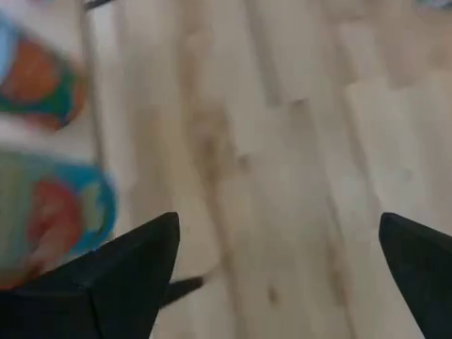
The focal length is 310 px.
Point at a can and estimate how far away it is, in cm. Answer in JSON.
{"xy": [12, 76], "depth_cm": 17.6}
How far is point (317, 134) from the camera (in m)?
0.333
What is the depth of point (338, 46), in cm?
34.2
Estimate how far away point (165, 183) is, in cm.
36.7
